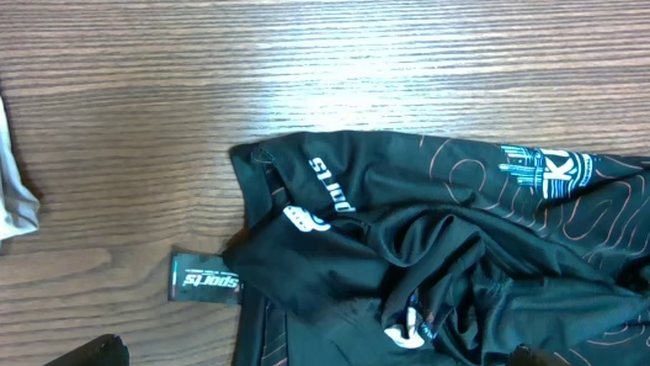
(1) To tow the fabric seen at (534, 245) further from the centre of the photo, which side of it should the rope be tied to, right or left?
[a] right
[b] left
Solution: [a] right
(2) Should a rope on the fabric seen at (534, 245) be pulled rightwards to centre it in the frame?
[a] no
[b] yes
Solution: [a] no
